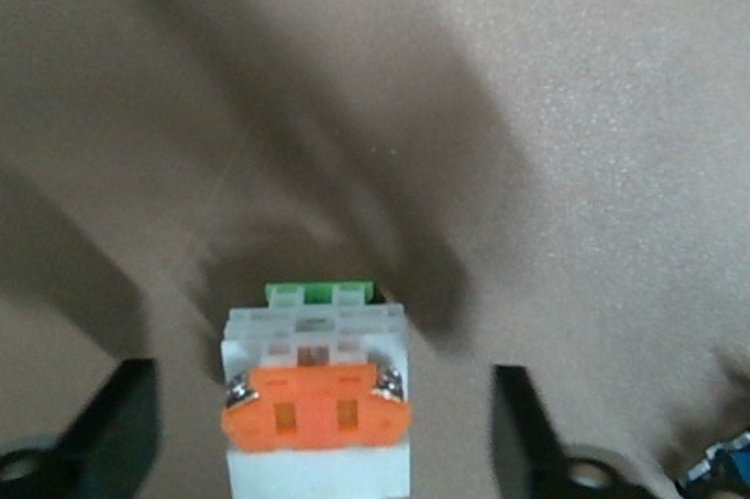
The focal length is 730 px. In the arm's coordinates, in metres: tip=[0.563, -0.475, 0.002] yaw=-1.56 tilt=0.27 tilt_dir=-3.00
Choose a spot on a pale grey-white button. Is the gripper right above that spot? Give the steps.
Pale grey-white button: pixel (317, 419)
Going straight down, the gripper lands at: (325, 420)
Offset right in the image ≈ -0.001 m
Offset up in the image ≈ 0.017 m
Image right, in the arm's axes = (cos(yaw), sin(yaw)) = (cos(-1.56), sin(-1.56)) = (0.011, -1.000)
Image up, in the arm's axes = (-sin(yaw), cos(yaw)) = (1.000, 0.011)
Move = offset right × image right + offset up × image up = -0.001 × (0.011, -1.000) + 0.017 × (1.000, 0.011) = (0.017, 0.001) m
Target = tip + move = (0.563, -0.475) + (0.017, 0.001) = (0.580, -0.474) m
Length of the move = √(0.017² + 0.001²) = 0.017 m
Lined up (within 0.02 m)? 0.017 < 0.02, so yes
